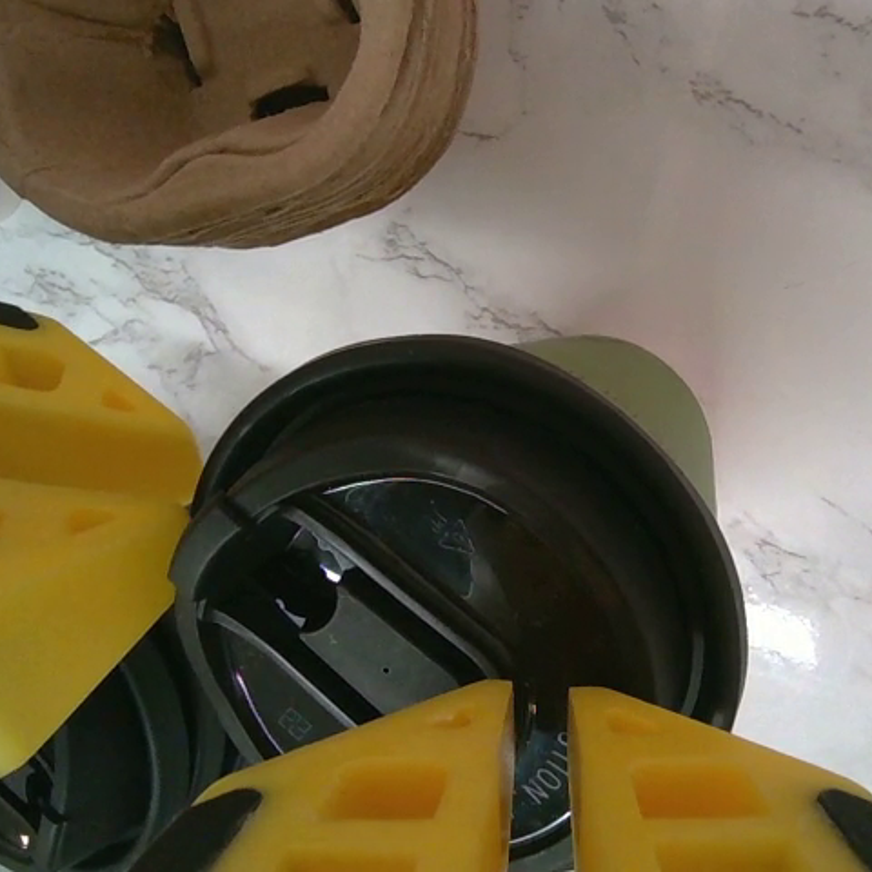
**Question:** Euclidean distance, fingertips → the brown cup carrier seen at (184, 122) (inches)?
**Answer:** 6.8

